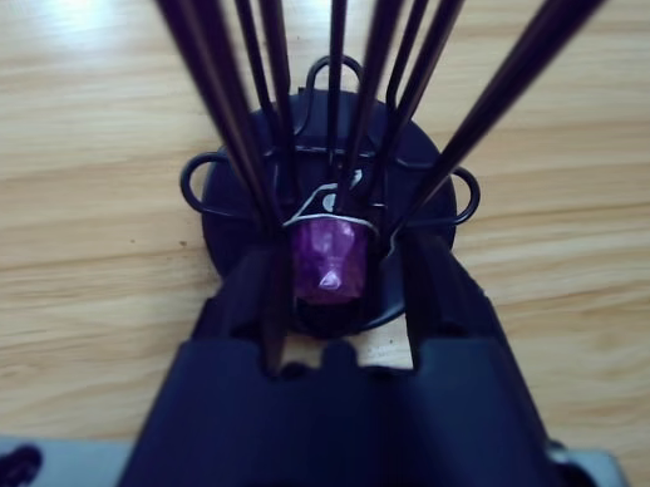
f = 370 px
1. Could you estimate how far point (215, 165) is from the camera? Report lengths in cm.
Approximately 16.3 centimeters.
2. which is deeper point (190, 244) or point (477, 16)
Point (477, 16).
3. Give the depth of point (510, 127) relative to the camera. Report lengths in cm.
Approximately 18.4 centimeters.
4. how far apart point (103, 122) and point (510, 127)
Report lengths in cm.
Approximately 19.4 centimeters.
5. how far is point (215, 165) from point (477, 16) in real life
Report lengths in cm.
Approximately 15.8 centimeters.
